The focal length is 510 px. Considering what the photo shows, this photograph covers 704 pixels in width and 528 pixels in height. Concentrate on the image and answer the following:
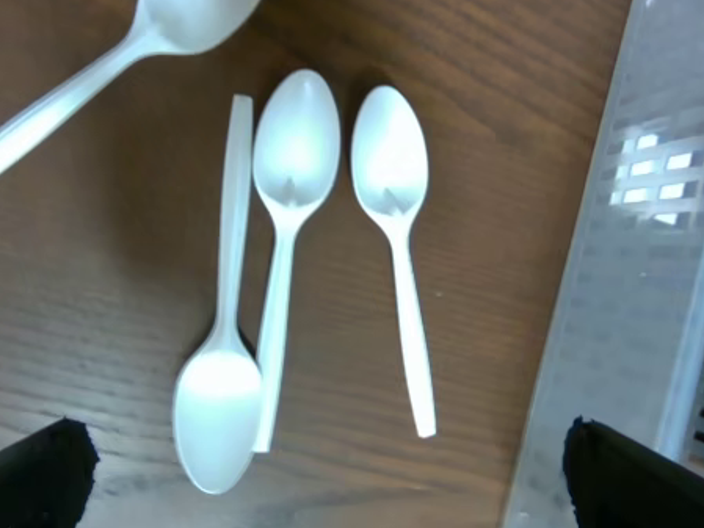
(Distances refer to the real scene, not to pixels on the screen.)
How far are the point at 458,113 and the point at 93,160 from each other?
0.170 meters

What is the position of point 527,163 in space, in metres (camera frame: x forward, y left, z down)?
(0.271, -0.091, -0.052)

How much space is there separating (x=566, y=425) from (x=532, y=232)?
100 millimetres

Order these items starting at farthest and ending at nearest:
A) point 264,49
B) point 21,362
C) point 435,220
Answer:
point 435,220 > point 264,49 > point 21,362

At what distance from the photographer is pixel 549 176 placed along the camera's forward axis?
0.906 ft

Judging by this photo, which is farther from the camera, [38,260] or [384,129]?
[384,129]

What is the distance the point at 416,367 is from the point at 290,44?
163 mm

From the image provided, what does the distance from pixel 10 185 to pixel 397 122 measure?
6.40 inches

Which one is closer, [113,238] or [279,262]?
[113,238]

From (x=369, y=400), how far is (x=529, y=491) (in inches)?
4.14

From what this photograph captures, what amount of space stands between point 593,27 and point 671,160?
96 mm

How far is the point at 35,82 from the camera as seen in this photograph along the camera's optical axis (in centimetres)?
19.3

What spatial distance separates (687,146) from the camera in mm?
226

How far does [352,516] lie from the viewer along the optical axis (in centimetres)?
24.7

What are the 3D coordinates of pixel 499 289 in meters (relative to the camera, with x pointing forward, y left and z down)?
(0.268, -0.076, 0.013)

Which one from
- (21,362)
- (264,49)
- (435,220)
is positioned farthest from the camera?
(435,220)

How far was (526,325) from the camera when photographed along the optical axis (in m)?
0.276

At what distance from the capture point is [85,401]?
0.205 meters

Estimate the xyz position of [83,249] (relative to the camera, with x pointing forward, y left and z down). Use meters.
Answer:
(0.202, 0.110, -0.006)

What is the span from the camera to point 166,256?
21.3 cm

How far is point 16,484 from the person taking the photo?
0.231ft

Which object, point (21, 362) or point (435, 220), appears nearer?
point (21, 362)

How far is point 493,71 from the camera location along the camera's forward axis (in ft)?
0.856
